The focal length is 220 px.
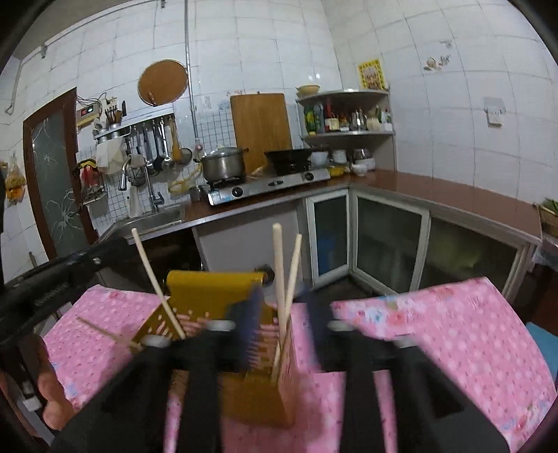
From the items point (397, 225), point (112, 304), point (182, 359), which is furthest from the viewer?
point (397, 225)

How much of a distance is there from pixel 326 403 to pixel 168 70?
5.761 ft

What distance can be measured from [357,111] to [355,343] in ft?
5.39

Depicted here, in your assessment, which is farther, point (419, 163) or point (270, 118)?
point (270, 118)

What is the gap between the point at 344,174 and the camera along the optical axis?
4.809 ft

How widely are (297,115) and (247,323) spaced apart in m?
1.76

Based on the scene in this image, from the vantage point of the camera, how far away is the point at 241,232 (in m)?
1.11

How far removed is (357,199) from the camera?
1.20m

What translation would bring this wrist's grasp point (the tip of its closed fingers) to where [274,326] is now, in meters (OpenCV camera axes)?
(-0.006, 0.057, 0.063)

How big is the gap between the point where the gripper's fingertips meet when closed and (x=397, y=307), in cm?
28.9

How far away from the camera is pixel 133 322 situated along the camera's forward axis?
33.7 centimetres

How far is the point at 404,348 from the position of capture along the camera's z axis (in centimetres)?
6.5

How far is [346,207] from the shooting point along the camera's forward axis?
50.26 inches

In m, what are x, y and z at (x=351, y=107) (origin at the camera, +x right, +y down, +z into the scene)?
(0.565, -0.966, 1.443)

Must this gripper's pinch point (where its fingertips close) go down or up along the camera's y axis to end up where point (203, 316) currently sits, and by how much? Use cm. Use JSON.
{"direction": "down", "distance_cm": 5.8}

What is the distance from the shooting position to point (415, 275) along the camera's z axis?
90.8 cm

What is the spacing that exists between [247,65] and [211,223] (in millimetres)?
1247

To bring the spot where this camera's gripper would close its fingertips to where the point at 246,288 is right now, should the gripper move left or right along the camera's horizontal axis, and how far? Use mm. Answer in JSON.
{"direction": "left", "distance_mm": 31}

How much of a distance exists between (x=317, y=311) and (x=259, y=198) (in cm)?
100.2

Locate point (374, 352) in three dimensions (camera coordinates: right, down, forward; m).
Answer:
(0.037, 0.048, 0.068)

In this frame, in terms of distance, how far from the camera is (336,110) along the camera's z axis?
143.3cm

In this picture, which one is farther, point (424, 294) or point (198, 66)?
point (198, 66)

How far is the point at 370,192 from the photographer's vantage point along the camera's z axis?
1077 mm

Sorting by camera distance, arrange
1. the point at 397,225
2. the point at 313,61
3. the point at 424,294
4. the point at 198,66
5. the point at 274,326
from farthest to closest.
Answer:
1. the point at 313,61
2. the point at 198,66
3. the point at 397,225
4. the point at 424,294
5. the point at 274,326

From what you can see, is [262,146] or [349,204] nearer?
[349,204]

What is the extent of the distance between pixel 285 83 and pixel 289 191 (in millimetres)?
1016

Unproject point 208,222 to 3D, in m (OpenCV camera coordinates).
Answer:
(-0.325, -0.032, 0.938)
